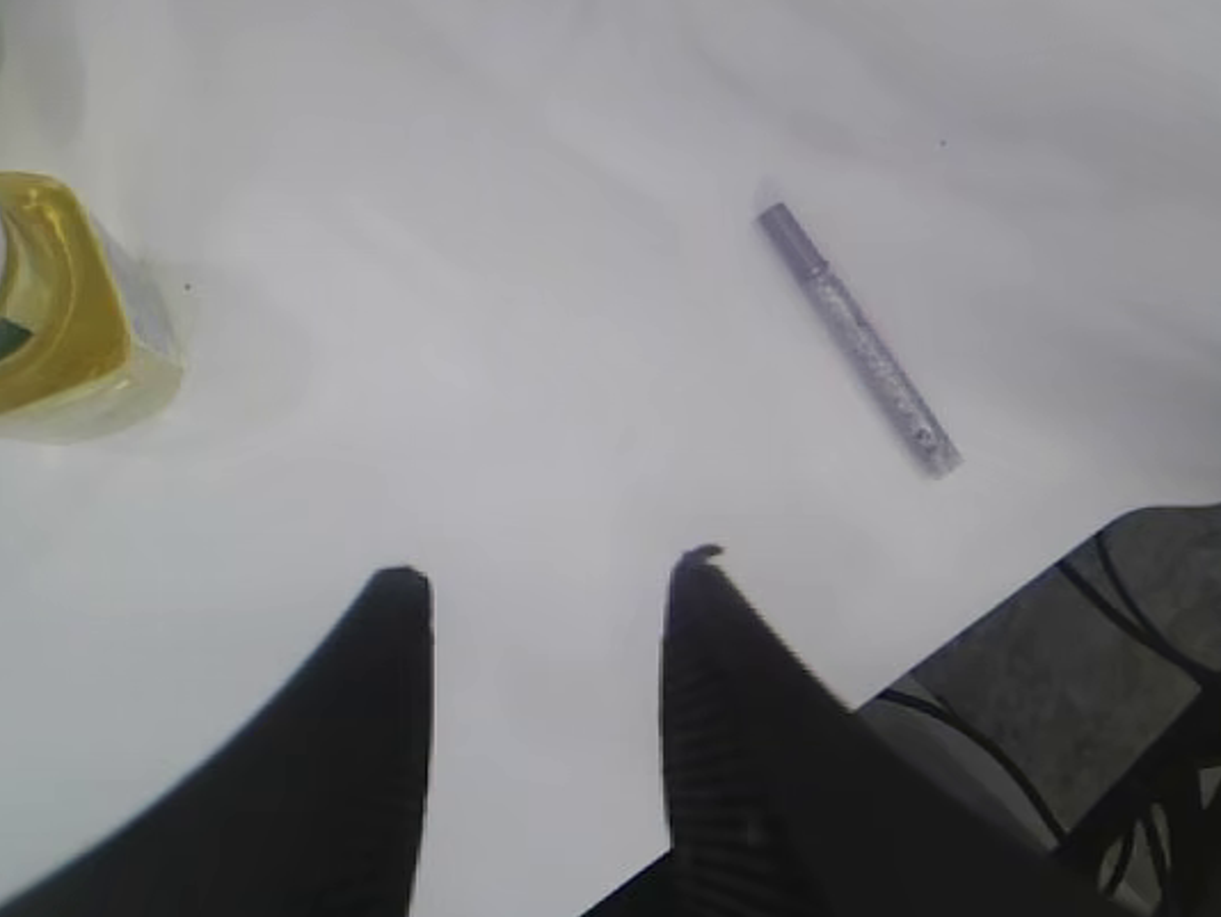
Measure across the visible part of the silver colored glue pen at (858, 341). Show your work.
True size ≈ 13.0 cm
Endpoints: (769, 208), (947, 475)
Size in pixels = √((947 - 769)² + (475 - 208)²) = 321 px
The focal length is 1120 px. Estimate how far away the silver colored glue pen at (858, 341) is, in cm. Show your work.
Distance = focal length · true size / size in pixels = 1120 · 13.0 / 321 = 45.4 cm
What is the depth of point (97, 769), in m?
0.40
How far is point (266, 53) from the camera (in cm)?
43.5
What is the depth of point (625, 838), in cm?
42.9
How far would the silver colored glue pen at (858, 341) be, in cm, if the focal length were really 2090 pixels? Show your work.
Distance = focal length · true size / size in pixels = 2090 · 13.0 / 321 = 84.6 cm
